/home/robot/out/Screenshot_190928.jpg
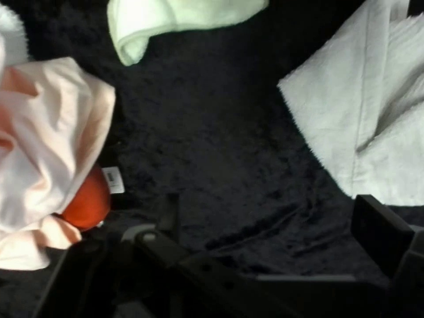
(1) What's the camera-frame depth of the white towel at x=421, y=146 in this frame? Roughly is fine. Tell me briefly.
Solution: Around 27 centimeters.
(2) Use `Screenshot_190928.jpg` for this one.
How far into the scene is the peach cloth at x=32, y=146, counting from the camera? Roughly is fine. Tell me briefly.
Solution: Approximately 24 centimeters.
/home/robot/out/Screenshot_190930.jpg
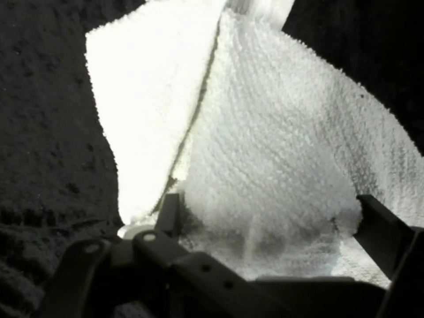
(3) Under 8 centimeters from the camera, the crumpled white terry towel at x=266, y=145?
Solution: No.
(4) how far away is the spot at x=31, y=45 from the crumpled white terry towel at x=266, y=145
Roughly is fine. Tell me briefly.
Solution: Best guess: 17 centimeters.
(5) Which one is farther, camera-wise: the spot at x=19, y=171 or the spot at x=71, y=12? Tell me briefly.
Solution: I think the spot at x=19, y=171.
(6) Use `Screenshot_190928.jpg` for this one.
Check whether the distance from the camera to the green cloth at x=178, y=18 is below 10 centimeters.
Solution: No.
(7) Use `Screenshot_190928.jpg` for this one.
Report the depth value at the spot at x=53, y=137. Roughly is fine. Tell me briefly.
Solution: Around 25 centimeters.
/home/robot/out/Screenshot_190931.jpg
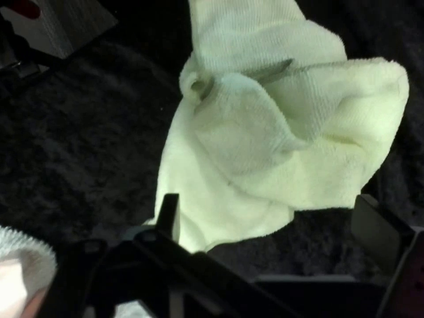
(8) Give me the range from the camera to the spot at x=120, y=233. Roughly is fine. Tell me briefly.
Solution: About 29 centimeters from the camera.
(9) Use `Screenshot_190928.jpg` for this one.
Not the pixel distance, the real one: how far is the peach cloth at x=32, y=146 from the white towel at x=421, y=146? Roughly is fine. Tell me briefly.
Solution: About 31 centimeters, straight-line.
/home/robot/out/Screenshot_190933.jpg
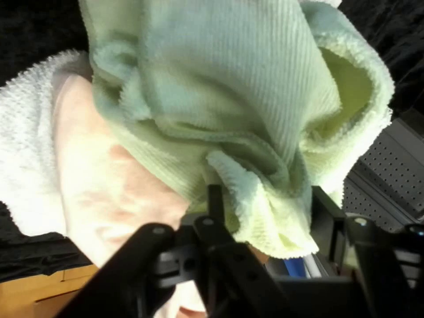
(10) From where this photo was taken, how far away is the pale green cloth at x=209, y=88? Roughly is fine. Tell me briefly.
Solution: It's roughly 15 centimeters from the lens.
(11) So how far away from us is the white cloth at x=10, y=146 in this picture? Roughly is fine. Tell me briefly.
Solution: Around 23 centimeters.
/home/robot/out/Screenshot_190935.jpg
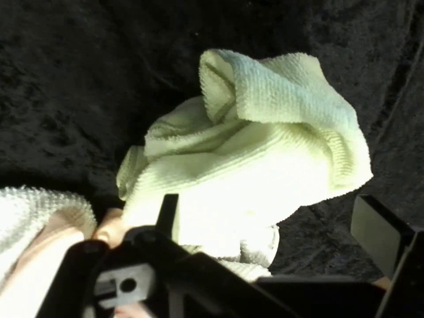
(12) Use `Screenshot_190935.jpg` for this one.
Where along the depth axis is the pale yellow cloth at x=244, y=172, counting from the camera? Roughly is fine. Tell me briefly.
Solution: 18 centimeters, roughly.
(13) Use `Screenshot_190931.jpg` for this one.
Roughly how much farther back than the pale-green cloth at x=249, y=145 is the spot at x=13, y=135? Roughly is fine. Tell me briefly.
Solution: The spot at x=13, y=135 sits 6 centimeters further back.
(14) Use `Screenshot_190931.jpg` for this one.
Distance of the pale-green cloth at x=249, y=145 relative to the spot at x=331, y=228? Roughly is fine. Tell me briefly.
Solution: Somewhere around 12 centimeters.
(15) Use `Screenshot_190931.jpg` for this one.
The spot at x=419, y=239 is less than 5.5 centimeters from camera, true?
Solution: No.
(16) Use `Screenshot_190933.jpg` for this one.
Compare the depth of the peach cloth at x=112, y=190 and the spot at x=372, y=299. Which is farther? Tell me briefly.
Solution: The peach cloth at x=112, y=190 is more distant.
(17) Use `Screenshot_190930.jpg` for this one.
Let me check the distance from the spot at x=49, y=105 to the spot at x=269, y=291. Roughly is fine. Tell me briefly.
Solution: Just about 21 centimeters.
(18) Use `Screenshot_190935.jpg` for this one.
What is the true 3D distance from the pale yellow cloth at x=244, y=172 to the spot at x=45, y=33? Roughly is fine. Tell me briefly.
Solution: The distance is about 14 centimeters.
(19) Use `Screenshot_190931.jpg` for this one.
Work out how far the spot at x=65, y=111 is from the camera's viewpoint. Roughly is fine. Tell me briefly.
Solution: 28 centimeters from the camera.
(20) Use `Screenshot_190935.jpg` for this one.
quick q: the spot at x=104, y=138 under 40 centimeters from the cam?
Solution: Yes.
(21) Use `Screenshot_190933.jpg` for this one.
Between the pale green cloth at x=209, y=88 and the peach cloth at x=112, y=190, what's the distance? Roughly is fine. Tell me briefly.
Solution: That's roughly 11 centimeters.
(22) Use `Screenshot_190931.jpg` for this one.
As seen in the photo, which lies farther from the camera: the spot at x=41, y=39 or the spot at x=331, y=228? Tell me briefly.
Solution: The farther one is the spot at x=41, y=39.
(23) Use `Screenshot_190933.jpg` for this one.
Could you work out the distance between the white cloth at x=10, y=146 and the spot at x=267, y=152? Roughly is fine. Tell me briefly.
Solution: I get 19 centimeters.
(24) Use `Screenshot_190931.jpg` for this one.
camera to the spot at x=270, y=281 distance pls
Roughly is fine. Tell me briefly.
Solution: Maybe 10 centimeters.
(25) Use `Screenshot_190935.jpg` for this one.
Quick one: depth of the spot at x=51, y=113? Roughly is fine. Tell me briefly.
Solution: About 22 centimeters.
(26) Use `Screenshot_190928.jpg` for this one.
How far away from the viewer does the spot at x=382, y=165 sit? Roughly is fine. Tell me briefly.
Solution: It's about 30 centimeters away.
